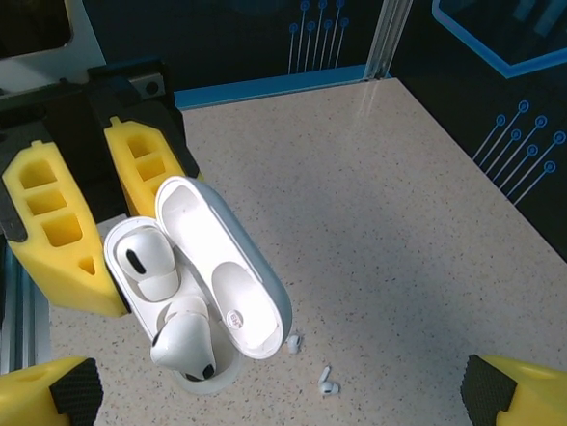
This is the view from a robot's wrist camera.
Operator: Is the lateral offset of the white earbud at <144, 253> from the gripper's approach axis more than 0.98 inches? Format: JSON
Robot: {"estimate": true}
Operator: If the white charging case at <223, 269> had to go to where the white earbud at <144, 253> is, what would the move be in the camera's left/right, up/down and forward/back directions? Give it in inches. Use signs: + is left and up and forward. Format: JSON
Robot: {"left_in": 1, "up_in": 0, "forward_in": 0}
